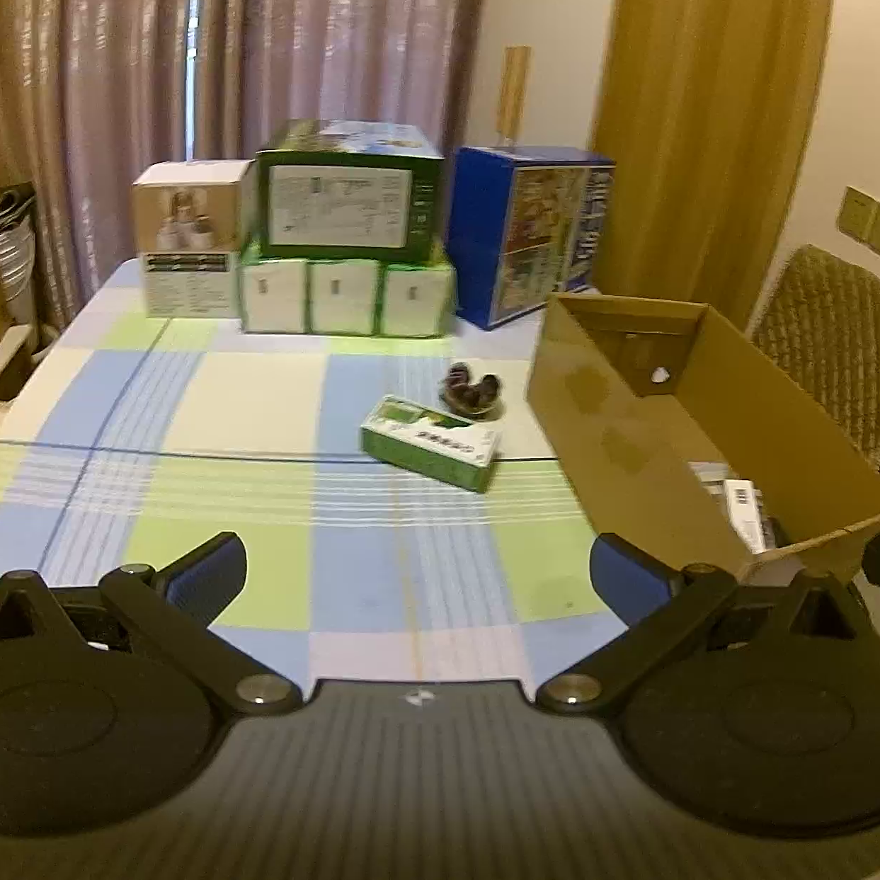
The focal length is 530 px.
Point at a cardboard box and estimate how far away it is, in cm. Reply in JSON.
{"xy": [345, 187], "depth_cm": 53.7}
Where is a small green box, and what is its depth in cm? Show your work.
Pixel: (454, 449)
Opposite edges: (365, 421), (492, 462)
Span in pixels = sqrt((492 - 365)**2 + (462 - 421)**2) = 133 px
True span ~ 11.8 cm
Distance = focal length * true span / span in pixels = 530 * 11.8 / 133 = 47.0 cm
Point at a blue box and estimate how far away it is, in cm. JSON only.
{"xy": [529, 210], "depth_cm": 62.2}
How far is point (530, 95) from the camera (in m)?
0.958
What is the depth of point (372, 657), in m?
0.322
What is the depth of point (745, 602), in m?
0.079
